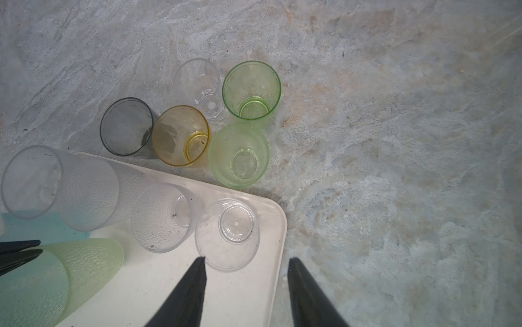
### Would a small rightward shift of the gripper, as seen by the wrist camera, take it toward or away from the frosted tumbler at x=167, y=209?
away from

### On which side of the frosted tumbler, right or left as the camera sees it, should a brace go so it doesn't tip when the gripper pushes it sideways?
left

